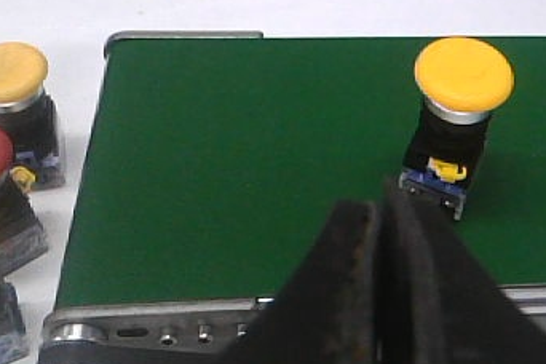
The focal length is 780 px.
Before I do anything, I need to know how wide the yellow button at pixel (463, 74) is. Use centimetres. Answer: 3.8
